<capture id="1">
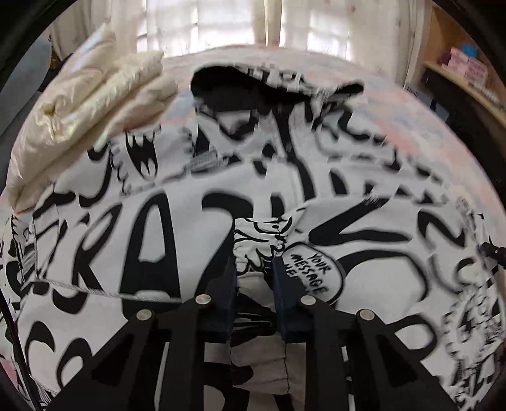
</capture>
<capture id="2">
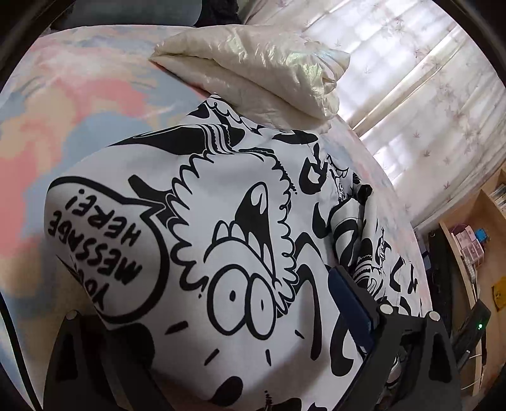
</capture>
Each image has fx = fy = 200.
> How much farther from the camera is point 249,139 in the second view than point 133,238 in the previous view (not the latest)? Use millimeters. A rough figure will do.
32 mm
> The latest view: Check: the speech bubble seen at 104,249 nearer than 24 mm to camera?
no
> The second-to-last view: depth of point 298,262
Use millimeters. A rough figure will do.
121 mm
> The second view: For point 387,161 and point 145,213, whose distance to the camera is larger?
point 387,161
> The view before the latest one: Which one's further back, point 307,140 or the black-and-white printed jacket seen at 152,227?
point 307,140
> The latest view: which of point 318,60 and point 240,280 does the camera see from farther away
point 318,60
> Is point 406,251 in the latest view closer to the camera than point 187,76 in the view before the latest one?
no
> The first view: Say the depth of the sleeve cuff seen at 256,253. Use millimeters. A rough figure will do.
122 mm
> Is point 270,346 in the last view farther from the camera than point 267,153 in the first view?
no
